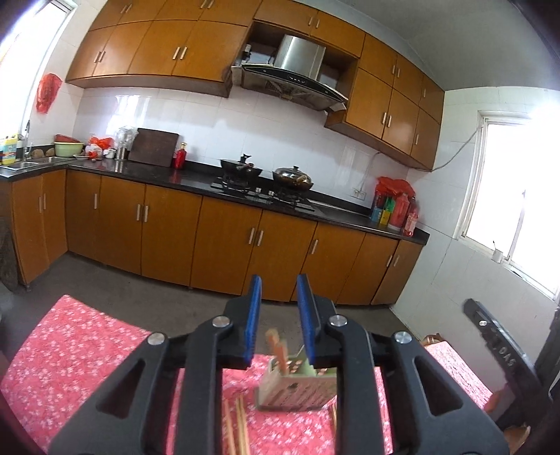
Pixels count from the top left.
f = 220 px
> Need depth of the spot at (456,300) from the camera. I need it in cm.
124.7 cm
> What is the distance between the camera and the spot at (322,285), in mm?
1619 mm
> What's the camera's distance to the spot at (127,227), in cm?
117.9 cm
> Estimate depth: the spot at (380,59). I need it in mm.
1277 mm
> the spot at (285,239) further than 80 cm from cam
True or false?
true
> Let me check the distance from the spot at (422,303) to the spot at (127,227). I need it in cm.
247.4 cm
